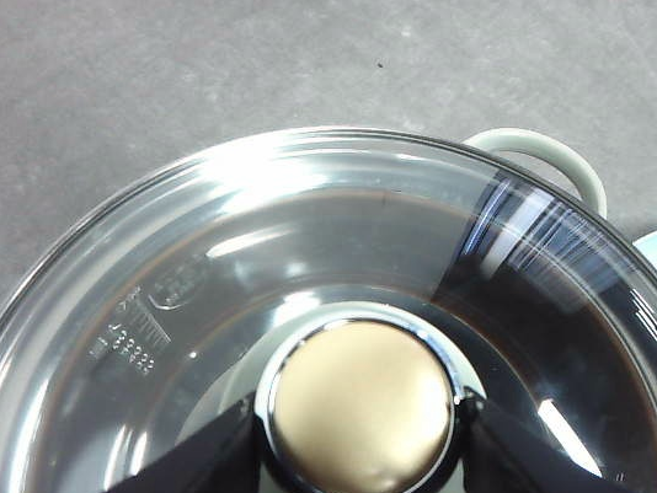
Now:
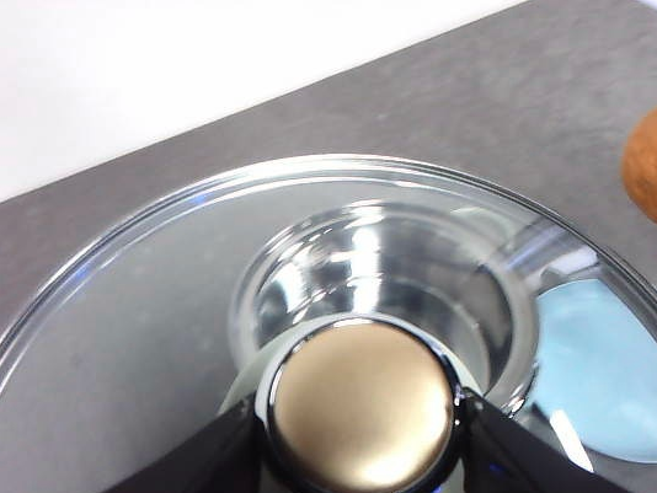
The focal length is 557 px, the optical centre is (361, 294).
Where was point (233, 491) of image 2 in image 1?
on the gripper
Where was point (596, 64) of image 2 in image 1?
out of view
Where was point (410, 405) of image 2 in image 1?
moved
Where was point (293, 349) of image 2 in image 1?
moved
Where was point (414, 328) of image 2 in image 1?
moved
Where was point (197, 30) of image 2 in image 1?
out of view
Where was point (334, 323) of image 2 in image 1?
moved
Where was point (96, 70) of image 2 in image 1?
out of view
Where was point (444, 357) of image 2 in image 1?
moved
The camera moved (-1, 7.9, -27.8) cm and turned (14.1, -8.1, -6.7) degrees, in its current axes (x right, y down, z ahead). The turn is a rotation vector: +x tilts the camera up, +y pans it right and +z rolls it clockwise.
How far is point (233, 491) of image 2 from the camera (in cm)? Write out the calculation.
Same point in image 1: it moves with the camera, so can't triangulate
Estimated depth ≈ 10.6 cm
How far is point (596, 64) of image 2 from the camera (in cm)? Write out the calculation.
Same point in image 1: out of view, so can't triangulate
Estimated depth ≈ 88.1 cm
